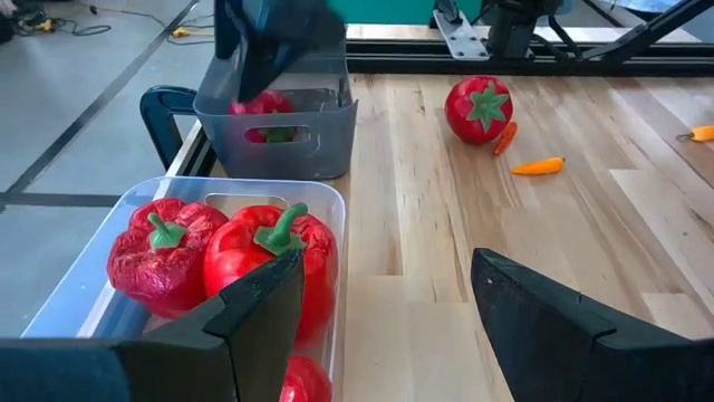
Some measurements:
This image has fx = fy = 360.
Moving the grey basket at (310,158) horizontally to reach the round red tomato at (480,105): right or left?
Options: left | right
right

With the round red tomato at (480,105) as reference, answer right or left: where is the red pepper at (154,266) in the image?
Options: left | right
left

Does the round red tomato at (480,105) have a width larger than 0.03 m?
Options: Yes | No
Yes

